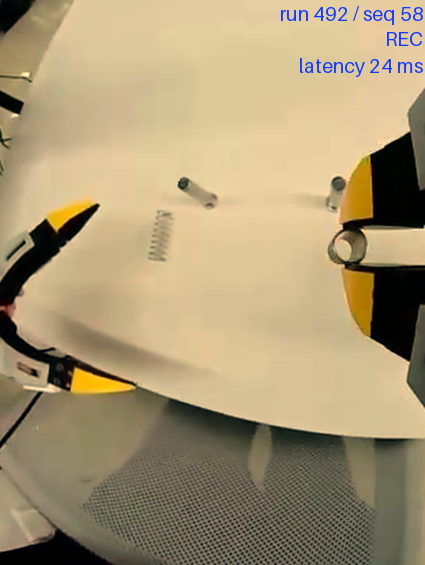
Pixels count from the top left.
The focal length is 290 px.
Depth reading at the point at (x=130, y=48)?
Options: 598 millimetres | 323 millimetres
323 millimetres
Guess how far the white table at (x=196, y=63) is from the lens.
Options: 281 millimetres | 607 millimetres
281 millimetres
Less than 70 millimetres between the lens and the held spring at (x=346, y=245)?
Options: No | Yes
No
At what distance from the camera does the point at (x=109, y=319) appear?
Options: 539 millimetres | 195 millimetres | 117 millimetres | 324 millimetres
324 millimetres
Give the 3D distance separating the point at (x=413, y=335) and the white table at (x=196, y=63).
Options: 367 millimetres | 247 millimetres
367 millimetres
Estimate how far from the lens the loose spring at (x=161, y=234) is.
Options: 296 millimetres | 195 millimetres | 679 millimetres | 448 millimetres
296 millimetres
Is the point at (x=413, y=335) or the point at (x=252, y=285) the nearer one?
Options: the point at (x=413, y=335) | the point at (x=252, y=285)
the point at (x=413, y=335)
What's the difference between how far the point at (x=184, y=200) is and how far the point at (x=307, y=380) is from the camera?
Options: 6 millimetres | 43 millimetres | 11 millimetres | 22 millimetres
43 millimetres
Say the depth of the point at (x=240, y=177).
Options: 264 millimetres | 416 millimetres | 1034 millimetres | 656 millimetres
264 millimetres
